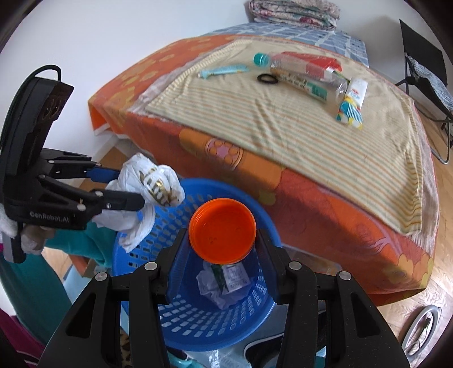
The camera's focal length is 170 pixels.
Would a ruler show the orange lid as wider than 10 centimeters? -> no
